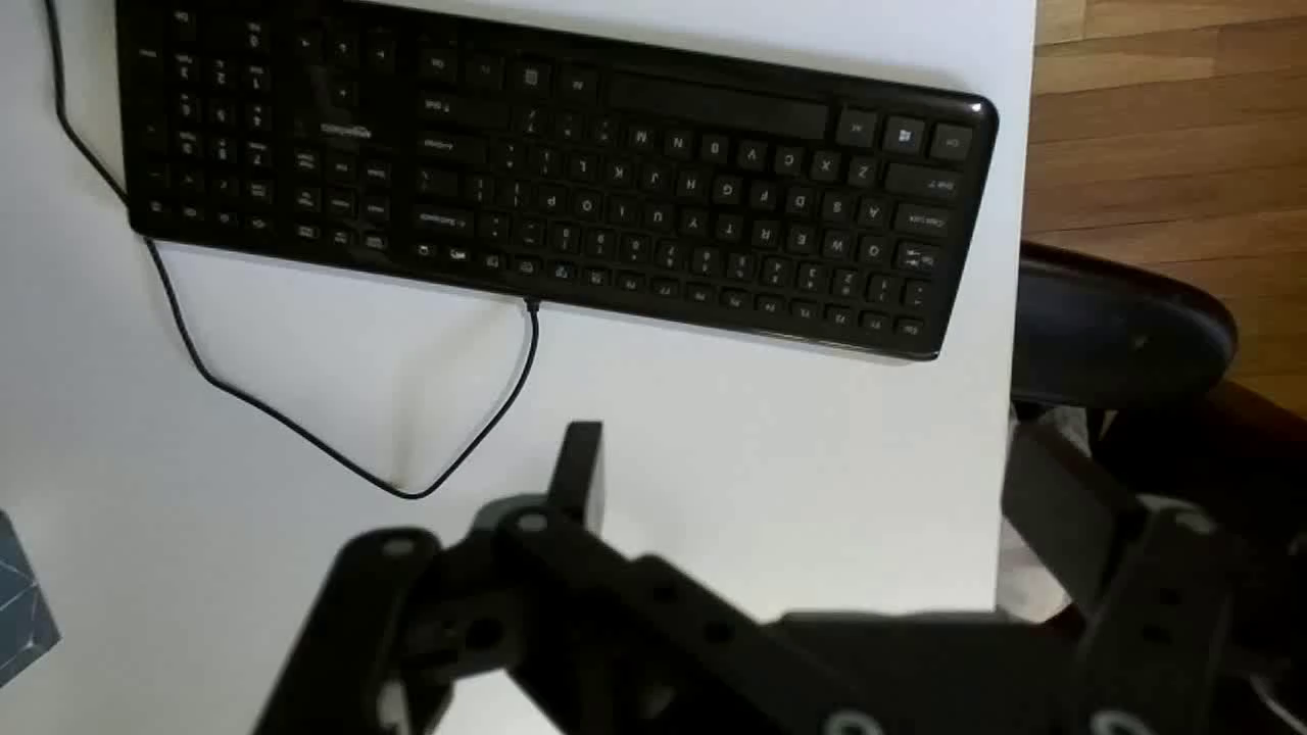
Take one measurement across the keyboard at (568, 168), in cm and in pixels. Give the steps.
Real size ≈ 44.9 cm
Endpoints: (121, 100), (972, 231)
Size in the image = √((972 − 121)² + (231 − 100)²) = 861 px
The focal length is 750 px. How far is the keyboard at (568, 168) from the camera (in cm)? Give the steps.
Depth = focal length × real size / size in the image = 750 × 44.9 / 861 = 39.1 cm
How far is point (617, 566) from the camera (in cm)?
9.8
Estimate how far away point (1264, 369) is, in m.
1.126
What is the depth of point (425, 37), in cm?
37.5
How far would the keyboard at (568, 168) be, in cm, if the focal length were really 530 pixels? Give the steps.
Depth = focal length × real size / size in the image = 530 × 44.9 / 861 = 27.6 cm
